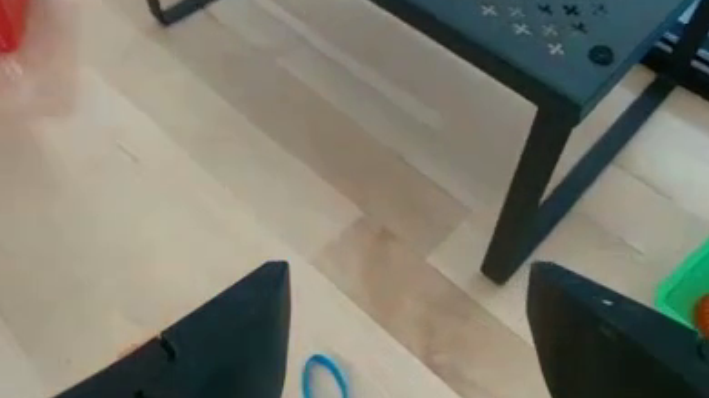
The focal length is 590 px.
Of the surface at (411,122) and the surface at (689,378), the camera is farther from the surface at (411,122).
Checking the surface at (235,60) against the surface at (520,193), the farther from the camera turns out to be the surface at (235,60).
The picture puts the surface at (431,59) at a depth of 43.9 centimeters.
The surface at (526,251) sits 34.8 centimeters from the camera.
